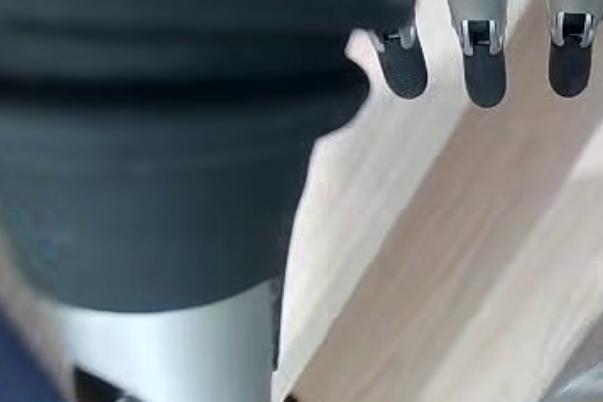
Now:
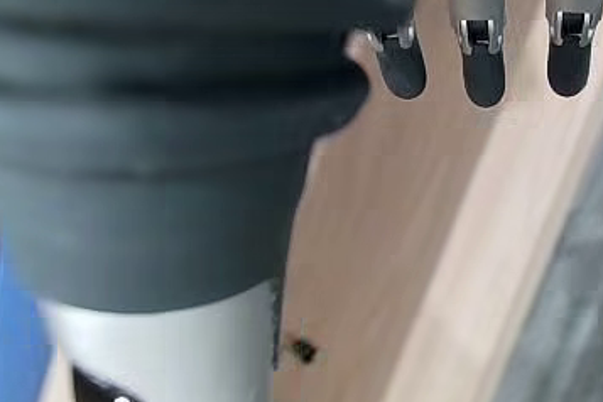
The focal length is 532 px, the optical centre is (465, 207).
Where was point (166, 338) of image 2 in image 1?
on the gripper
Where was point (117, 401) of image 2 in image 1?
on the gripper
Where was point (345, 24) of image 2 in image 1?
on the gripper
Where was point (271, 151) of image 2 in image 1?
on the gripper
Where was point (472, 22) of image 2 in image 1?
on the gripper
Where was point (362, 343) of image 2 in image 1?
out of view
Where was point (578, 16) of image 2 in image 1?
on the gripper
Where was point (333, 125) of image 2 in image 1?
on the gripper
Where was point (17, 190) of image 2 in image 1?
on the gripper
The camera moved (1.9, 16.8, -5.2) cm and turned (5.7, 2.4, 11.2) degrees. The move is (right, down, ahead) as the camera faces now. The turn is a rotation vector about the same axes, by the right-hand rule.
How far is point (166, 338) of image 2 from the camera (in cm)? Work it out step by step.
Same point in image 1: it moves with the camera, so can't triangulate
Estimated depth ≈ 5.6 cm
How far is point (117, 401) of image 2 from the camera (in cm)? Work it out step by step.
Same point in image 1: it moves with the camera, so can't triangulate
Estimated depth ≈ 6.0 cm
